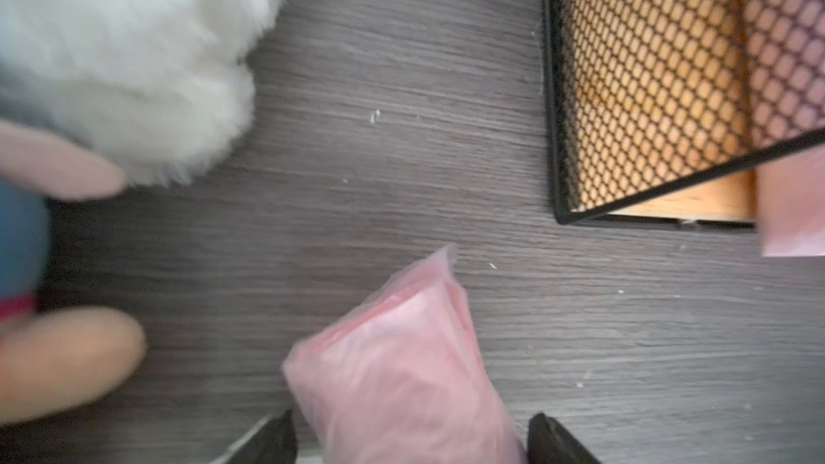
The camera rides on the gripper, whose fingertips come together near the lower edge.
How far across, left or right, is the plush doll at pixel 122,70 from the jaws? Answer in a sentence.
I'd say 2.4 in to the left.

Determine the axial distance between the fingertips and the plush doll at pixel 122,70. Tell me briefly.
Close to 0.5 in.

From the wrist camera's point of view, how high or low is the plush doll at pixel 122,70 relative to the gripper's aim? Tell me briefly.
Should be 3.6 in up.

